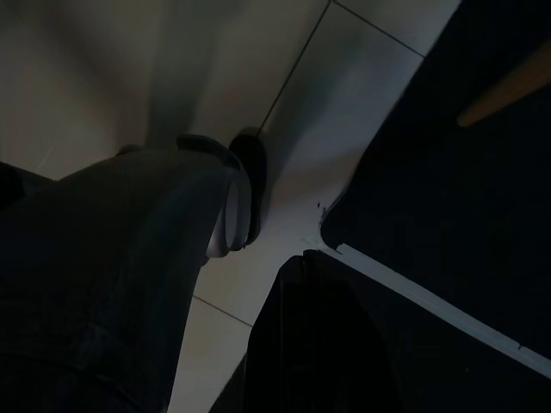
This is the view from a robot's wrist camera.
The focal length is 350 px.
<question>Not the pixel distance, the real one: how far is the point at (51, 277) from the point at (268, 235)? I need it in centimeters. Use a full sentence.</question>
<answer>The distance of the point at (51, 277) from the point at (268, 235) is about 53.7 centimeters.</answer>
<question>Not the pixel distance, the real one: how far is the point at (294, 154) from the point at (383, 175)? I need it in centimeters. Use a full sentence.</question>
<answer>The distance of the point at (294, 154) from the point at (383, 175) is about 15.2 centimeters.</answer>
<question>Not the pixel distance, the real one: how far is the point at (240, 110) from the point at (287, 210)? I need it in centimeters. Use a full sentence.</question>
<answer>The distance of the point at (240, 110) from the point at (287, 210) is about 18.6 centimeters.</answer>
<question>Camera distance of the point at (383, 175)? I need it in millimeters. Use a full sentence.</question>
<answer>The point at (383, 175) is at a depth of 578 millimeters.</answer>
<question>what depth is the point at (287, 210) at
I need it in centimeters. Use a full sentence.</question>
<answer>From the viewpoint of this photo, the point at (287, 210) is 60.5 centimeters away.</answer>
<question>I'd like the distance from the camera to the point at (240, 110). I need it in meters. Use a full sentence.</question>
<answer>The point at (240, 110) has a depth from the camera of 0.580 meters.</answer>
